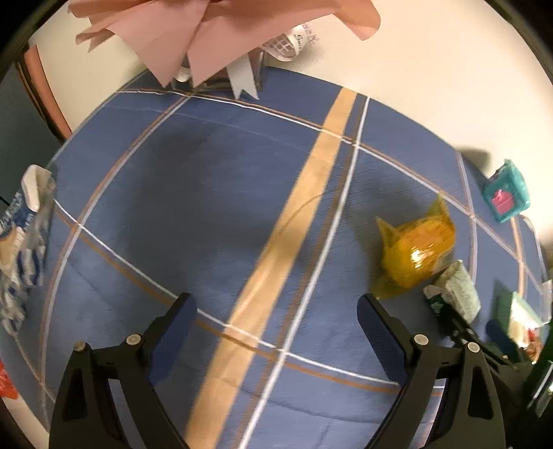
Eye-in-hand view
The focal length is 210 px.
Would you say the yellow packet near <414, 252> sits under 0.08 m away from the camera?
A: Yes
B: No
B
What's the distance to the spot at pixel <267, 148> from the camera position?
A: 0.203 m
B: 0.395 m
C: 0.769 m
D: 1.497 m
A
Of the spot at pixel <423, 312> and the spot at pixel <181, 328>, which lies nearer to the camera?
A: the spot at pixel <181, 328>
B: the spot at pixel <423, 312>
A
From where this photo was taken, how far away is the spot at pixel <400, 178>?
A: 0.099 m
B: 0.207 m
B
In the actual world, the spot at pixel <267, 148> is how far from the yellow packet near <414, 252>?
A: 0.365 m
B: 0.076 m
C: 0.167 m
D: 0.800 m
C
Where along the depth axis is the spot at pixel <436, 219>, counting from the camera?
A: 0.274 m
B: 0.136 m
B
Compute the depth of the spot at pixel <368, 333> in camera coordinates.
A: 0.091 m
B: 0.176 m
C: 0.047 m
A
Report the depth value at the spot at pixel <283, 150>.
A: 0.204 m
B: 0.865 m
C: 0.420 m
A
